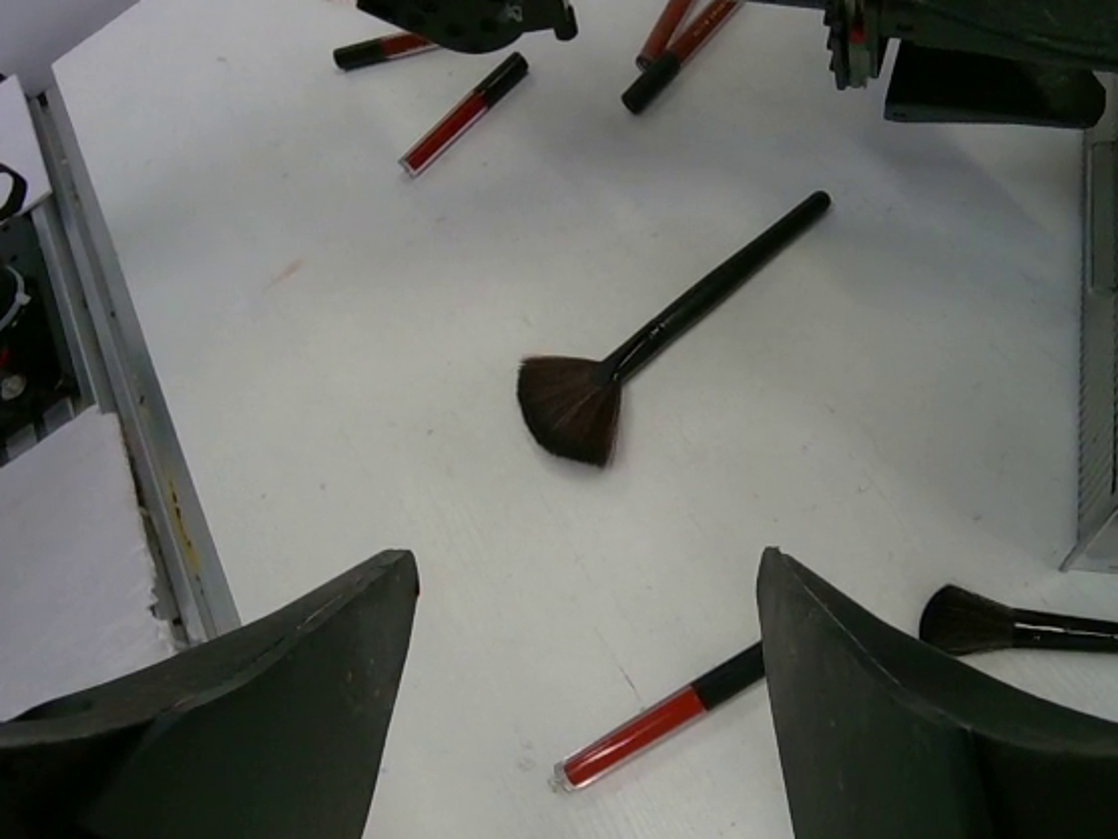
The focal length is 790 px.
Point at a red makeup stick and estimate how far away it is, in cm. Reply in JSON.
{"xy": [512, 71], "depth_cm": 49.3}
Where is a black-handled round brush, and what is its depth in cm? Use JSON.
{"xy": [964, 623], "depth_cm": 29.7}
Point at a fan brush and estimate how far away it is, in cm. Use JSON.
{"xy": [571, 394], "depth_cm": 38.5}
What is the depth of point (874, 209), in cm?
38.8
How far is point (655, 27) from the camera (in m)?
0.483
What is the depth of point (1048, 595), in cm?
30.1
